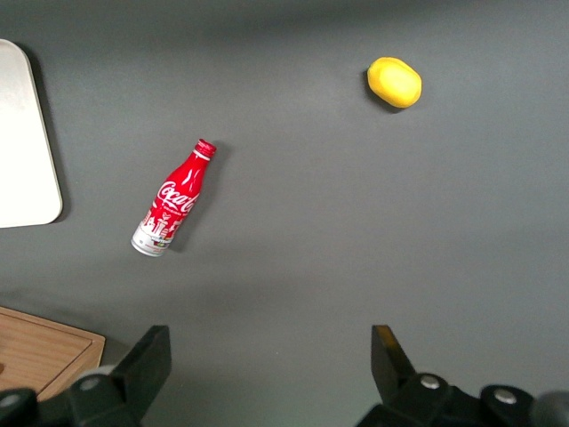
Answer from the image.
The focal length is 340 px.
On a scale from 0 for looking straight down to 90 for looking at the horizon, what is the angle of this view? 12 degrees
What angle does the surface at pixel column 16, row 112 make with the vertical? 89 degrees
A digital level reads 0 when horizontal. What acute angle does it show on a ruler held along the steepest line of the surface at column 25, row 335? 71 degrees
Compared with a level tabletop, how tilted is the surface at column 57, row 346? 88 degrees
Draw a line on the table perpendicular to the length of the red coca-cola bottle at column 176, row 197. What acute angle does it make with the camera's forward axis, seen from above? 57 degrees
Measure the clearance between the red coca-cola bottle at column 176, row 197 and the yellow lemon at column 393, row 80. 0.237 m
